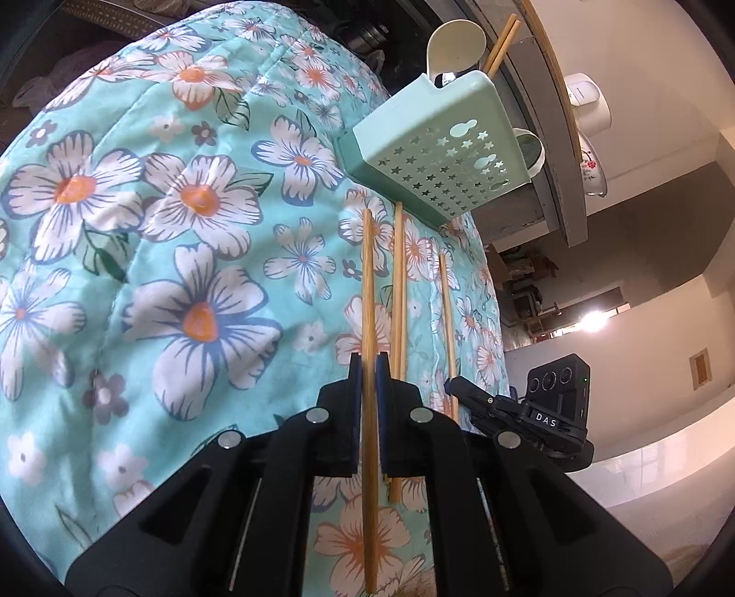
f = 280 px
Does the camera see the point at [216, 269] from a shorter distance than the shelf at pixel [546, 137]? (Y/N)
Y
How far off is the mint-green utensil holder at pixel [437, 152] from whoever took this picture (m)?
0.219 metres
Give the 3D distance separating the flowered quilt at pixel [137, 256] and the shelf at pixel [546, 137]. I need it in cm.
57.8 centimetres
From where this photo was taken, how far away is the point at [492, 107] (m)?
0.170 metres
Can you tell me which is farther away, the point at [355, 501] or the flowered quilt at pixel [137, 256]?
the point at [355, 501]
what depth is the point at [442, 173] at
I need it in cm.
25.2 centimetres
